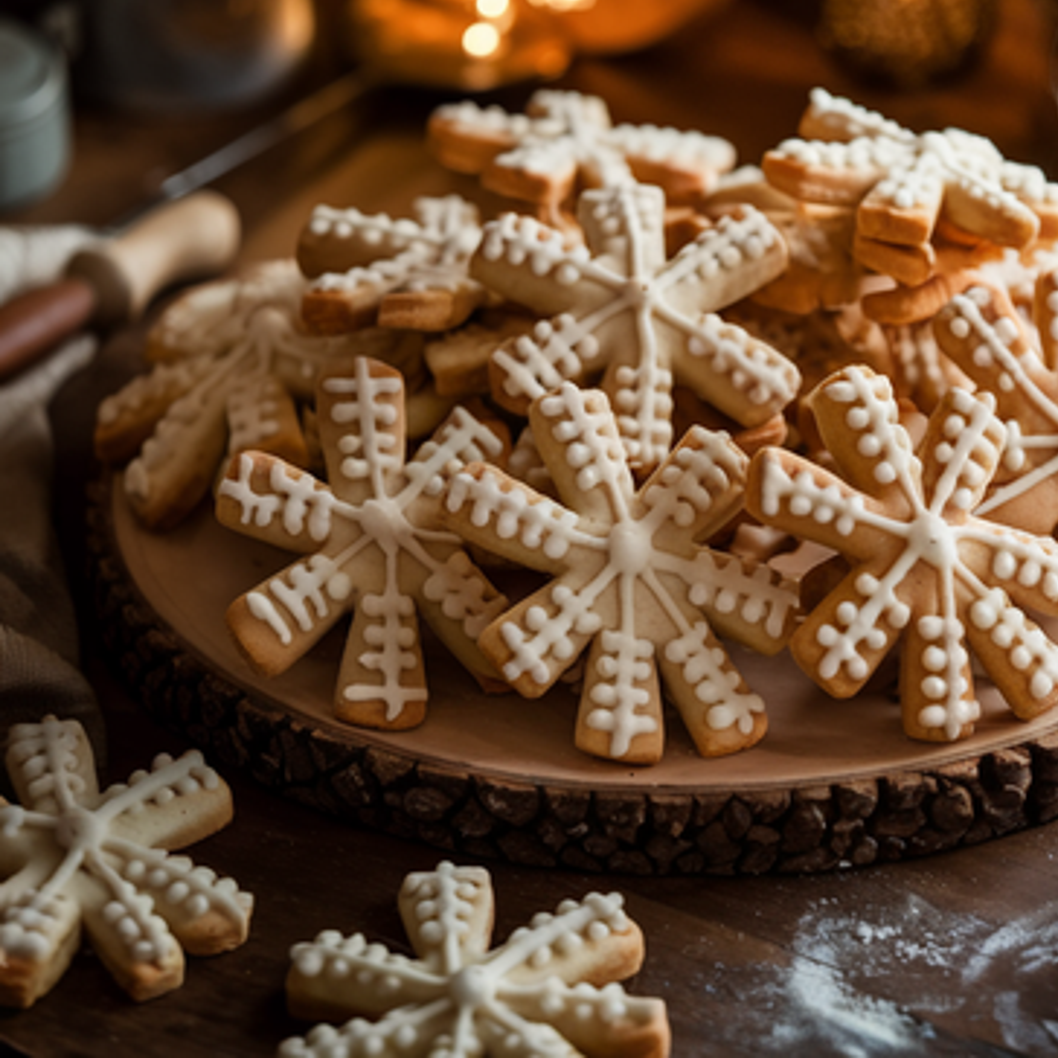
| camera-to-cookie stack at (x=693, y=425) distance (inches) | 29.0 |
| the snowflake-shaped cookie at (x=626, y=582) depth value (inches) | 27.7 |
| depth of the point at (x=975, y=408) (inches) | 28.0 |
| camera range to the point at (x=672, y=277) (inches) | 29.2 |
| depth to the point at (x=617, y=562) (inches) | 27.7 |
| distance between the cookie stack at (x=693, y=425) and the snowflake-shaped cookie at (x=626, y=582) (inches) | 2.1 |
